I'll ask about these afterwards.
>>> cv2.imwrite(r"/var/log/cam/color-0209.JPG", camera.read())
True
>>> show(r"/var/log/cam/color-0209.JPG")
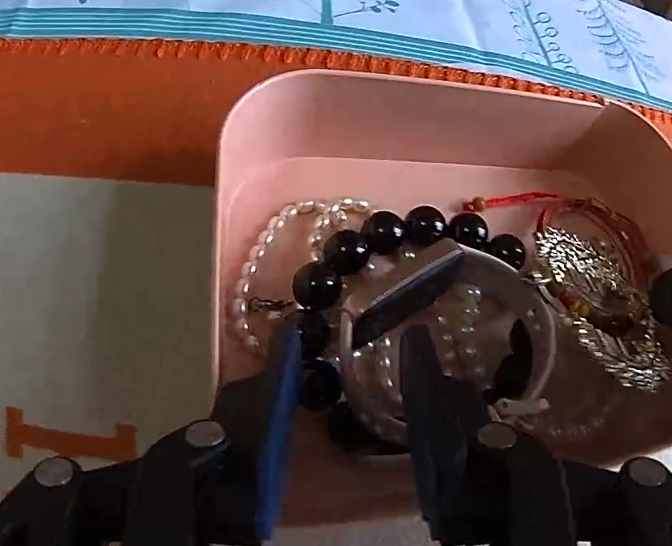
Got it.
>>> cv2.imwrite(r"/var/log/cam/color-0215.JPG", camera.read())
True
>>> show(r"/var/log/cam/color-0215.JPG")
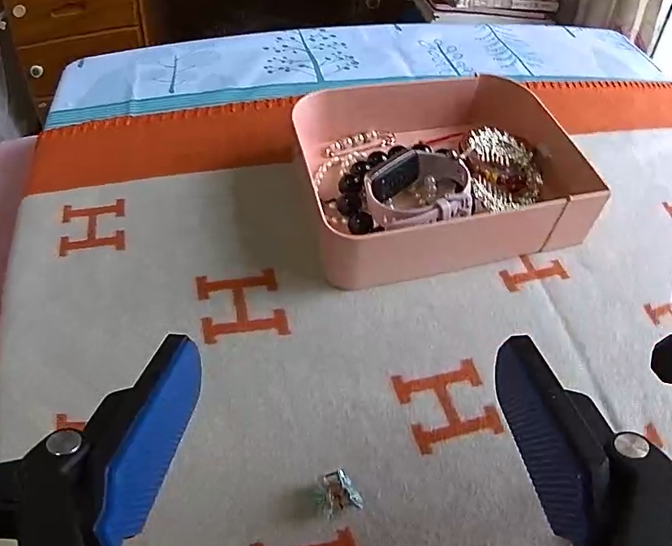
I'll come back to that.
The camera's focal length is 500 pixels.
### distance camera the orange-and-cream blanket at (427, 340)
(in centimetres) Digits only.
26.0

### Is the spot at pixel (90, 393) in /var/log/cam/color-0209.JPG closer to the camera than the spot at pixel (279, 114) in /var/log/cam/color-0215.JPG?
Yes

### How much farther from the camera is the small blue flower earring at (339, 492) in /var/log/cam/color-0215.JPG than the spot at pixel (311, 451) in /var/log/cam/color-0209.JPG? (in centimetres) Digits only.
6.1

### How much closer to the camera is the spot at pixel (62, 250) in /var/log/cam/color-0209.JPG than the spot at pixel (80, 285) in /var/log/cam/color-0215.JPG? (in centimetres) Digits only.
11.3

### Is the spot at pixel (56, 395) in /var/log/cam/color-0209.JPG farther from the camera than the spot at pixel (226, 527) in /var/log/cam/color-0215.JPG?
No

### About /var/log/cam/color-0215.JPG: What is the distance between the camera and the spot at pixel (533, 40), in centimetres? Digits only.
47.2

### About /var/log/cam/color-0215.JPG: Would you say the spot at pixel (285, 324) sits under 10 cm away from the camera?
No

